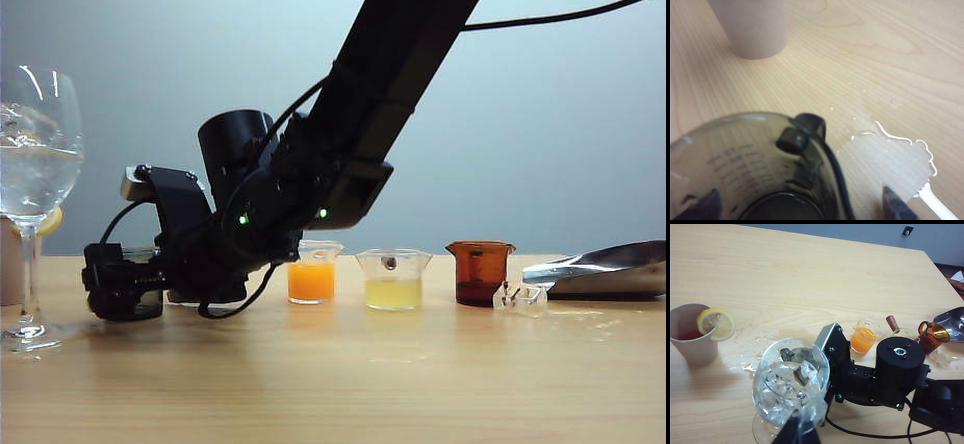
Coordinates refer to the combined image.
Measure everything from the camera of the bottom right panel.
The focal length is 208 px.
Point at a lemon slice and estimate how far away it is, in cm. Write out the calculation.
Position in the image: (716, 324)
Edge pixels: (715, 307), (715, 341)
Span in the image = 341 - 307 = 34 px
Physical span: about 5.1 cm
Distance = focal length * physical span / span in the image = 208 * 5.1 / 34 = 31.2 cm
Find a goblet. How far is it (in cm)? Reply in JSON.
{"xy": [791, 380], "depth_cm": 19.7}
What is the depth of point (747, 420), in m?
0.333
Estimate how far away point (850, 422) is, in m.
0.374
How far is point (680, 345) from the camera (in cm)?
29.9
